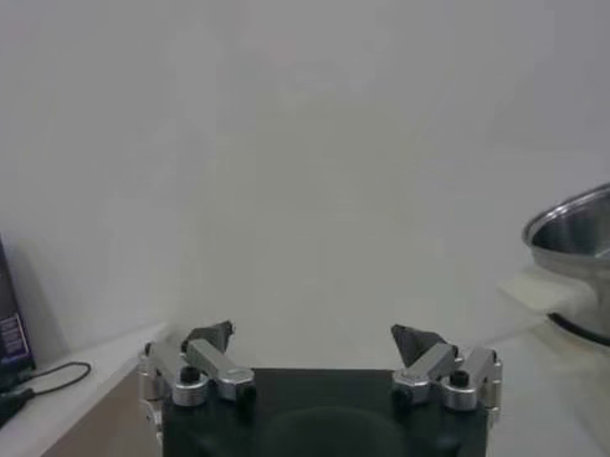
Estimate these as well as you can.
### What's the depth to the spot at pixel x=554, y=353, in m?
0.355m or so.

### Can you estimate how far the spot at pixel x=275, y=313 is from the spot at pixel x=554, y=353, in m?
About 0.454m.

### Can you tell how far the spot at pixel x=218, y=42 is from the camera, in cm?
67.4cm.

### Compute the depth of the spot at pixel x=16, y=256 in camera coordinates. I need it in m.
Around 0.765m.

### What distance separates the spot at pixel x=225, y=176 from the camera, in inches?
It's about 27.5in away.

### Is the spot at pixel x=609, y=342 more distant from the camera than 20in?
no

